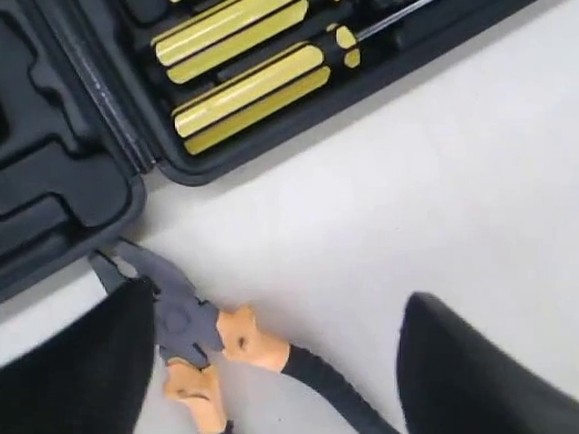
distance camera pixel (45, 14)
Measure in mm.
189
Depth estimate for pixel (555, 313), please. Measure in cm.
25.6
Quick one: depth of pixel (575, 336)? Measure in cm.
25.8
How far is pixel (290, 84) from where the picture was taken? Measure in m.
0.212
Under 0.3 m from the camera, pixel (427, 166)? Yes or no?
Yes.
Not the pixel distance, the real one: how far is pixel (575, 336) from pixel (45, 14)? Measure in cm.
25.9
